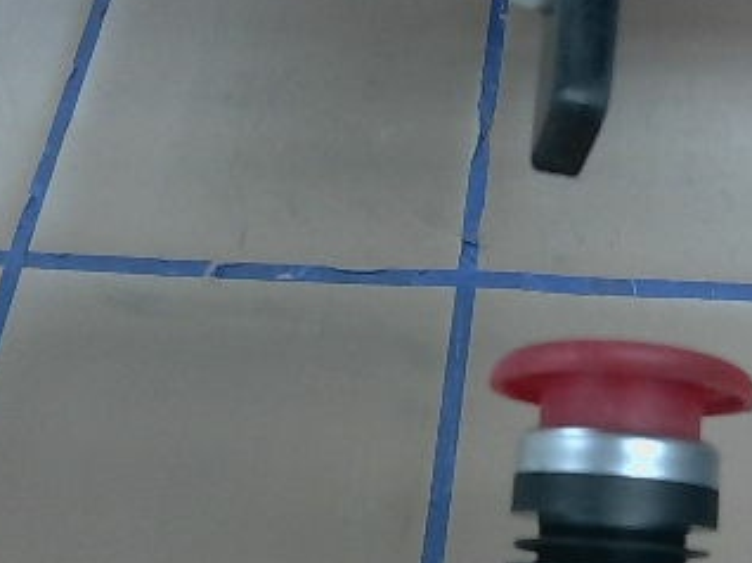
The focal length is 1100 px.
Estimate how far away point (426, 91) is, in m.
0.612
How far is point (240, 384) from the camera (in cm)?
53.9
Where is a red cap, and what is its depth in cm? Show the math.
Pixel: (606, 384)
Edge pixels: (621, 431), (629, 341)
Apparent size = √((629 - 621)² + (431 - 341)²) = 90 px
Real size ≈ 1.2 cm
Distance from the camera = focal length · real size / apparent size = 1100 · 1.2 / 90 = 14.7 cm
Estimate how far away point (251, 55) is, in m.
0.631
